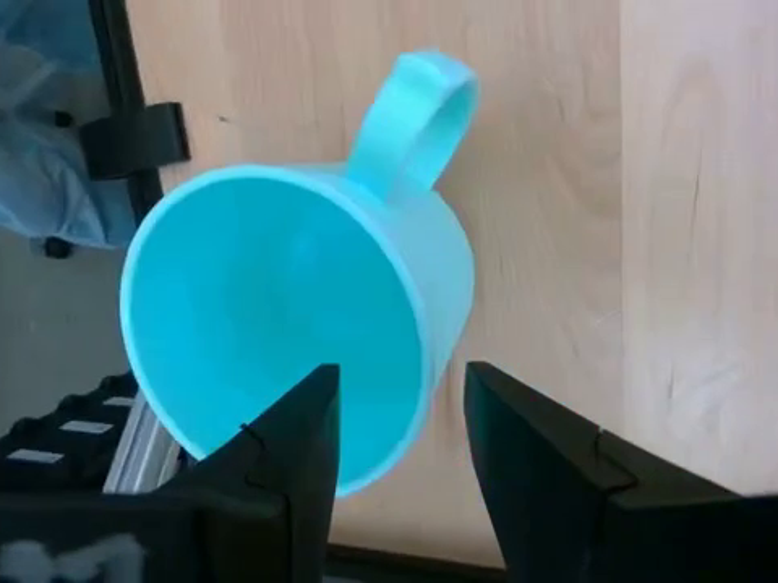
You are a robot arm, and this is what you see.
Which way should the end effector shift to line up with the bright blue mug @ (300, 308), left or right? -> left
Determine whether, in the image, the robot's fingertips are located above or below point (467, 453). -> above
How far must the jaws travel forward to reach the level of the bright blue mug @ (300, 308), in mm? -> 68
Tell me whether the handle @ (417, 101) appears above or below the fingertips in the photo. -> above
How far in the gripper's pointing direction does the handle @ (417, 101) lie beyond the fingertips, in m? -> 0.025
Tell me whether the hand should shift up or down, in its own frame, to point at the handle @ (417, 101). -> up
